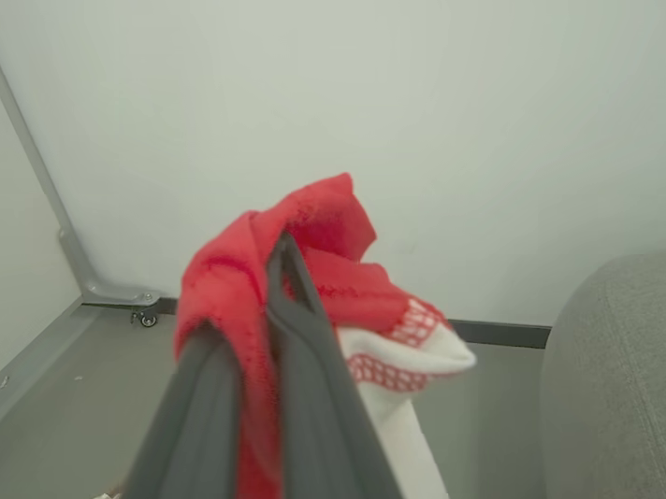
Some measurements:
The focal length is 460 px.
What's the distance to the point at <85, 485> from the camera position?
71.0 cm
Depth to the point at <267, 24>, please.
67.2 cm
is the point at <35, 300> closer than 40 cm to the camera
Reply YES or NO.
NO
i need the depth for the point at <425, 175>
74.5 cm
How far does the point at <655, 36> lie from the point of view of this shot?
58.7 cm
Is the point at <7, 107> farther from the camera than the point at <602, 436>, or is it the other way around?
The point at <7, 107>
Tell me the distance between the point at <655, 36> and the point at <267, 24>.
47.2 cm
